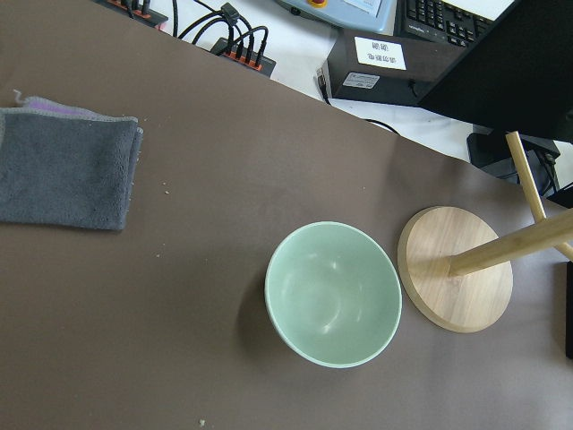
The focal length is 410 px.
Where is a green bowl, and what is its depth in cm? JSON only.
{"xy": [333, 295], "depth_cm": 42.4}
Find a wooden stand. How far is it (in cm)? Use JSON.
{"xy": [454, 266], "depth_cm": 47.2}
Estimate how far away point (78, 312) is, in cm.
36.7
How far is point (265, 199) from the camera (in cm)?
45.5
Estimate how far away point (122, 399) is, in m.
0.354
